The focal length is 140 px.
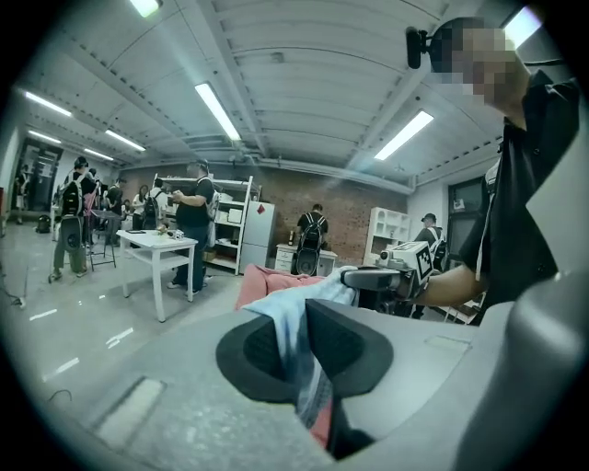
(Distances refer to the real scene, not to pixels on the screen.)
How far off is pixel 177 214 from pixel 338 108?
8.652ft

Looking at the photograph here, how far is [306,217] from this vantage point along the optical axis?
2325mm

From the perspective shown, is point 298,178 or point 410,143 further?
point 298,178

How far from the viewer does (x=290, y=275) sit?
77.6cm

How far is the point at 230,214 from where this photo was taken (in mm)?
2652

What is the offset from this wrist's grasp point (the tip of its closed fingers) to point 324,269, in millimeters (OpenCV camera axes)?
(592, 845, 2979)

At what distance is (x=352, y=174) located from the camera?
2885mm

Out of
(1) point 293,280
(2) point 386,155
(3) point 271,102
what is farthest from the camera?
(2) point 386,155

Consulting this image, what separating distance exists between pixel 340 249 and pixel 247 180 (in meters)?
2.620

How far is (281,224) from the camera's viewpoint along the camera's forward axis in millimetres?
3287

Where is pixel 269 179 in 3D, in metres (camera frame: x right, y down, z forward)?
(-0.715, -1.239, 3.284)

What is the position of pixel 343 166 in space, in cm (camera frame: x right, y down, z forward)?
(114.0, -160.6, 322.5)

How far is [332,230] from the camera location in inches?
129.04

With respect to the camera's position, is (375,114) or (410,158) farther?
(410,158)

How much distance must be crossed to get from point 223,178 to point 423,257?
4.027 metres

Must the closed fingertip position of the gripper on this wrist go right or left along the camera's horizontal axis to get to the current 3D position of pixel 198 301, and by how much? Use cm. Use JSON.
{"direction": "left", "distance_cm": 130.5}

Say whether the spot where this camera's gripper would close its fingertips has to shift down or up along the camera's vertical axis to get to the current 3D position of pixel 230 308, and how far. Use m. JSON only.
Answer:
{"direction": "down", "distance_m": 0.948}

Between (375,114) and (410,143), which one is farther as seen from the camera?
(410,143)

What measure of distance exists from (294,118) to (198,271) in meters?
2.786

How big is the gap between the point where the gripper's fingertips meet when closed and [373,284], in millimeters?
146

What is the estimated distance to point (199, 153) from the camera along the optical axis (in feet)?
9.258

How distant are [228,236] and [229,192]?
114.6cm

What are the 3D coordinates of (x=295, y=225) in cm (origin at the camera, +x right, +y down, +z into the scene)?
(-5.5, -9.9, 328.6)

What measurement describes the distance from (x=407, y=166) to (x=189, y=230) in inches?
164.70

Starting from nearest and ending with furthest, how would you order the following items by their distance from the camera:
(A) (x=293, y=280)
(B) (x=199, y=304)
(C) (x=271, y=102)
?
(A) (x=293, y=280) → (B) (x=199, y=304) → (C) (x=271, y=102)

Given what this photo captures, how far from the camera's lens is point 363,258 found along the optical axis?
3242mm

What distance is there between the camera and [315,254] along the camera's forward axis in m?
2.327
